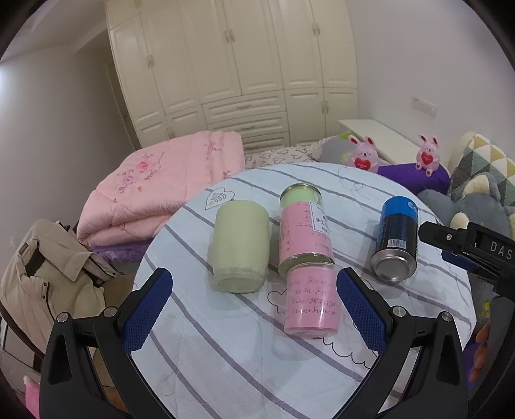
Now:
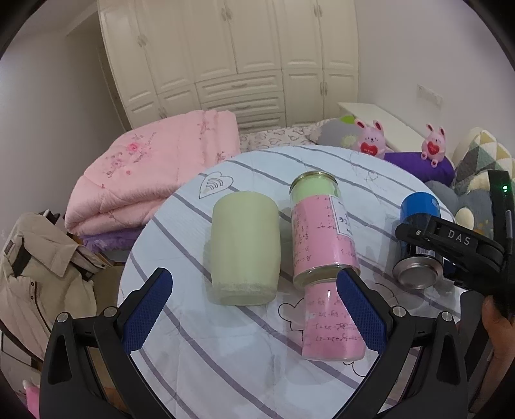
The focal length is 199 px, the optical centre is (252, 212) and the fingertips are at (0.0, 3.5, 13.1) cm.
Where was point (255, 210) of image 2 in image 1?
[249, 214]
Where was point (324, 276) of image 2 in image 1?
[301, 261]
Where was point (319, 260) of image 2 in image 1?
[297, 250]
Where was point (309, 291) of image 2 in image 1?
[290, 275]
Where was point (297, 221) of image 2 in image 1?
[282, 223]
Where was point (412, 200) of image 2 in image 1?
[390, 204]
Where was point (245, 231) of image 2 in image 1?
[239, 229]
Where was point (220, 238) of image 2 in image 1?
[219, 237]
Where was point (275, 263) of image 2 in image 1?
[264, 256]
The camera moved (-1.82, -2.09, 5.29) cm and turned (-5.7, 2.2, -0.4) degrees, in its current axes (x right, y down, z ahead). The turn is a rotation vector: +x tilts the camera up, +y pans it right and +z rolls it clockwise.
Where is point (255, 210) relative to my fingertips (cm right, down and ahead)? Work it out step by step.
In image 1: (249, 214)
Lens distortion: small
Without the rotation = (249, 214) rotated by (5.7, -2.2, 0.4) degrees = (241, 194)
Parallax in y = 194 − 210 = -16 px
Pixels from centre = 194 − 212 = -18 px
Depth = (focal length × move down − pixels from centre × move ahead) / parallax = (199 × (-2.09) − (-18) × 5.29) / (-16) = (-415.91 − (-95.22)) / (-16) = -320.69 / (-16) = 20.0 cm
Right of the camera = (x − centre x) × depth / focal length = (255 − 252) × 20.0 / 199 = 0.3 cm
Down from the camera = (y − centre y) × depth / focal length = (210 − 212) × 20.0 / 199 = -0.2 cm
Offset = (right, down, depth) − fingertips = (0.3, -0.2, 20.0) − (0.0, 3.5, 13.1) = (0.3, -3.7, 6.9) cm
Between the fingers? no
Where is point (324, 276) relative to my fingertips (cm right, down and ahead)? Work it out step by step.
In image 1: (301, 261)
Lens distortion: small
Without the rotation = (301, 261) rotated by (5.7, -2.2, 0.4) degrees = (292, 240)
Parallax in y = 240 − 276 = -36 px
Pixels from centre = 240 − 212 = 28 px
Depth = (focal length × move down − pixels from centre × move ahead) / parallax = (199 × (-2.09) − 28 × 5.29) / (-36) = (-415.91 − 148.12) / (-36) = -564.03 / (-36) = 15.7 cm
Right of the camera ≈ 6.2 cm
Down from the camera ≈ 5.5 cm
Offset = (right, down, depth) − fingertips = (6.2, 5.5, 15.7) − (0.0, 3.5, 13.1) = (6.2, 2.0, 2.6) cm
Between the fingers? no
